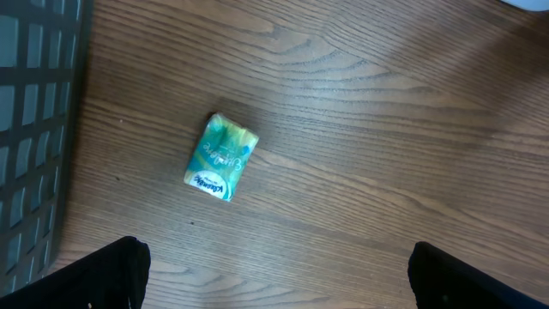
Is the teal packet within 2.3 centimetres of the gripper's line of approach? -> No.
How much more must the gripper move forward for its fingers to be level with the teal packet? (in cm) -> 17.1
